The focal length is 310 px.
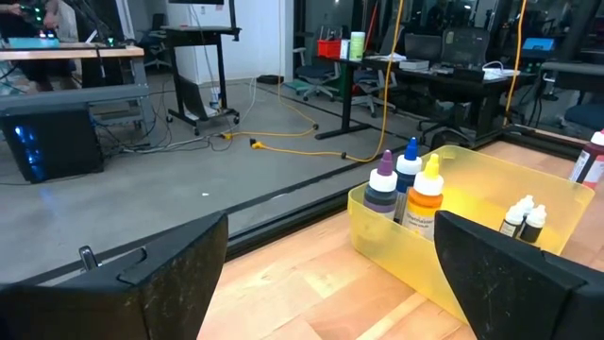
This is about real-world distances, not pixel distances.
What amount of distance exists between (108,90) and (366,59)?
190.5 cm

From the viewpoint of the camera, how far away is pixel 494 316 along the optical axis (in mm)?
76

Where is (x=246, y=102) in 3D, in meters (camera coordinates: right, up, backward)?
(-0.743, 0.910, -3.923)

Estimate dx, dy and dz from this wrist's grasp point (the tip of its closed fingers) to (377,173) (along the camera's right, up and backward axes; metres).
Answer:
(0.066, 0.019, -0.207)

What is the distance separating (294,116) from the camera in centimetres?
347.9

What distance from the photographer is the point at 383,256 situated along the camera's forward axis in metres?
0.319

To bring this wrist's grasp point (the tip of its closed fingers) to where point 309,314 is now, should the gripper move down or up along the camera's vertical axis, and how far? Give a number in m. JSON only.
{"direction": "down", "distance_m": 0.109}

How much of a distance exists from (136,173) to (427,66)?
7.400ft

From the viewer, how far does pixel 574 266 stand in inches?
2.57

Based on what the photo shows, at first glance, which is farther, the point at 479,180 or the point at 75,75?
the point at 75,75

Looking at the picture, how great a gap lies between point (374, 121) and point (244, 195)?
1.892 m

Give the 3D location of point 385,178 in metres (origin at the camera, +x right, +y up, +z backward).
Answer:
(0.082, -0.005, -0.309)

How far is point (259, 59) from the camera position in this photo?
172.81 inches

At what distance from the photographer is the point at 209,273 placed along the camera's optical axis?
90 mm

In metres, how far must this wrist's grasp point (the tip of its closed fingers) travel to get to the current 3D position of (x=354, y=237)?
0.247

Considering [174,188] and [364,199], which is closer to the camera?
[364,199]

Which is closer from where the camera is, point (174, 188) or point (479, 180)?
point (479, 180)

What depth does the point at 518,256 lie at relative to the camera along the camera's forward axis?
70 mm

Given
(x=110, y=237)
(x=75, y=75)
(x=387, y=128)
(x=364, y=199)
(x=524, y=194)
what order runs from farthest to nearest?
(x=387, y=128) → (x=75, y=75) → (x=110, y=237) → (x=524, y=194) → (x=364, y=199)

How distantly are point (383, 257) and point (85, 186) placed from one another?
2379 millimetres

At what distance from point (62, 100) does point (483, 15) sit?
391.0cm

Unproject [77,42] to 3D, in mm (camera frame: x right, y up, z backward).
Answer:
(-1533, 881, -2042)

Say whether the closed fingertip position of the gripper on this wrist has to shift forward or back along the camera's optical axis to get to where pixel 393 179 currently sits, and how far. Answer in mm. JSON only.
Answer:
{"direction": "forward", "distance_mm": 201}

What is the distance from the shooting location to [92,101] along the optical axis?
2206mm

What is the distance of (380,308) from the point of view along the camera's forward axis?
28.3 centimetres

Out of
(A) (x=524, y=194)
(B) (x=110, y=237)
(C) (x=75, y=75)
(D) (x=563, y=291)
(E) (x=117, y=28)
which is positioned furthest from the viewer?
(C) (x=75, y=75)

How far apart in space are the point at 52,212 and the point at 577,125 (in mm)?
3339
